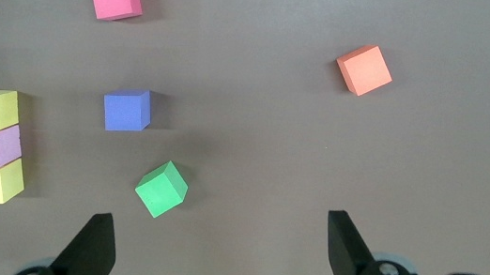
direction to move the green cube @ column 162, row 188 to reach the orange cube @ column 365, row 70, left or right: right
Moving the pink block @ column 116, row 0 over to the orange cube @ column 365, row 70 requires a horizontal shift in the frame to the right.
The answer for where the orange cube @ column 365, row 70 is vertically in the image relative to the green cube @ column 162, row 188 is up.
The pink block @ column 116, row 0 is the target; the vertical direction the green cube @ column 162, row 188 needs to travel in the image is up.
